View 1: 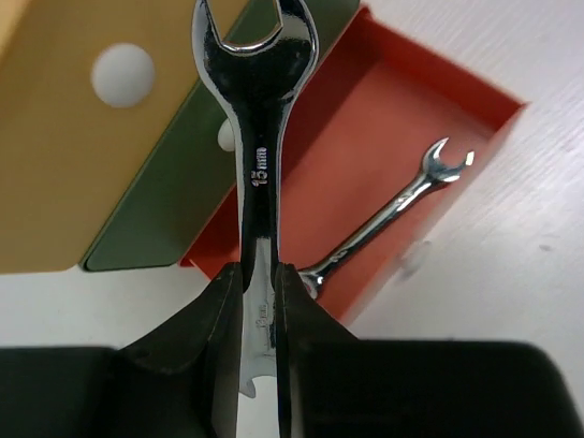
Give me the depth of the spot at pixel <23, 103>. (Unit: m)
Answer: 0.126 metres
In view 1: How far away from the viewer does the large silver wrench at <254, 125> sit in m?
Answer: 0.120 metres
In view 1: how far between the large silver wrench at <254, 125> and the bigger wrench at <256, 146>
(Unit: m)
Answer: 0.007 metres
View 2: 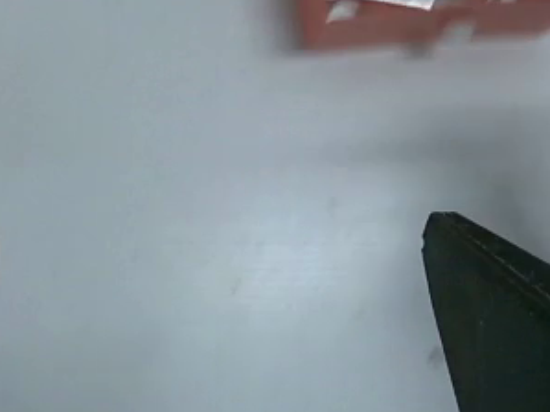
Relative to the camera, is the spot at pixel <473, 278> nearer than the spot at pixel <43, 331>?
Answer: Yes
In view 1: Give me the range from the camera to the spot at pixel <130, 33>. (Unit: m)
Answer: 0.142 metres
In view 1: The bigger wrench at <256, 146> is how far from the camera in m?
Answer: 0.124 metres
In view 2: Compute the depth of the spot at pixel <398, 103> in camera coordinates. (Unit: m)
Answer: 0.487 metres
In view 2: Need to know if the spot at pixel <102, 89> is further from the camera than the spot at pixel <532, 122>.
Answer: No
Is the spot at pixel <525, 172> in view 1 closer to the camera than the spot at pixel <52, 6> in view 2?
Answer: Yes
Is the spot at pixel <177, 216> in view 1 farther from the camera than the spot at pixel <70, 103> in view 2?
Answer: No
